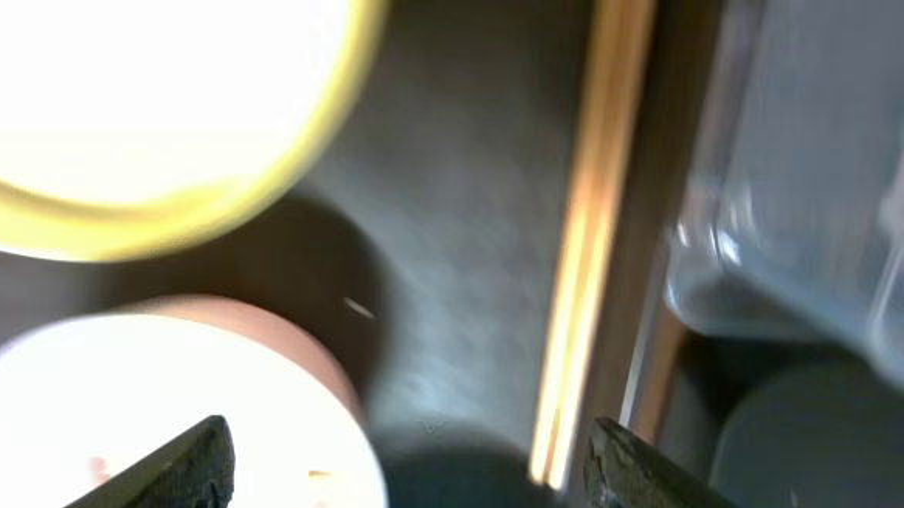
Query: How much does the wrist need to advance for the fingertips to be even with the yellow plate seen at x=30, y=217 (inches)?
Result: 3.4 inches
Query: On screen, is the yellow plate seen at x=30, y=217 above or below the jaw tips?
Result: above
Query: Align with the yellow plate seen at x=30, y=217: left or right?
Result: left
